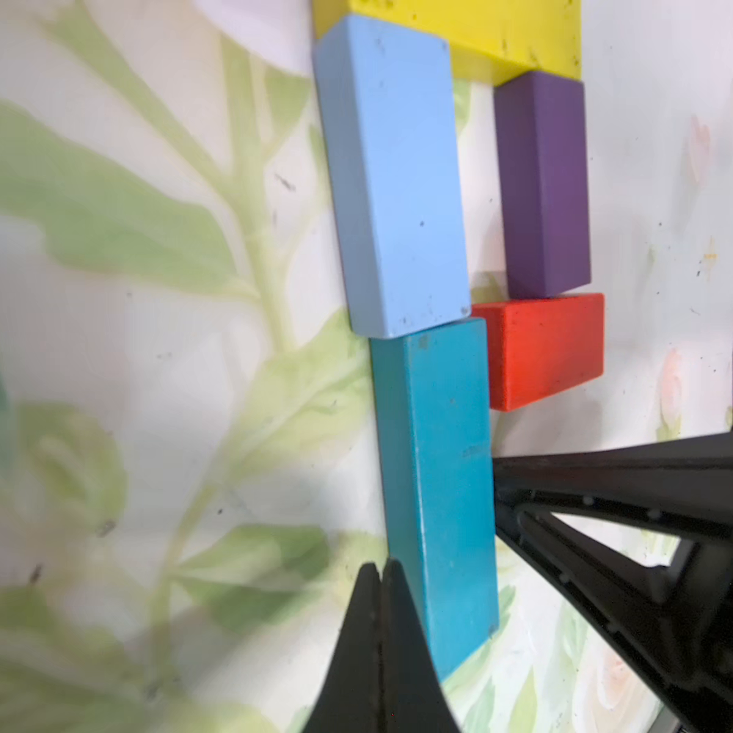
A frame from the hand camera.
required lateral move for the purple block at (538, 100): right
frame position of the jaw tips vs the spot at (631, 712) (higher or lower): higher
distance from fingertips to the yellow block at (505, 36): 13.3 centimetres
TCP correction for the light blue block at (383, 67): left 0.0 centimetres, then up 9.9 centimetres
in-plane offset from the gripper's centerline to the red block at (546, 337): right 5.0 centimetres, then up 3.5 centimetres
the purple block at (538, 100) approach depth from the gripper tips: 7.4 centimetres
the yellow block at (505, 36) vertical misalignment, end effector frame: up 10.9 centimetres
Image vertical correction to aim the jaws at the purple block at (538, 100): up
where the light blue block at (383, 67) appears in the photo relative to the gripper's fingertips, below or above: above
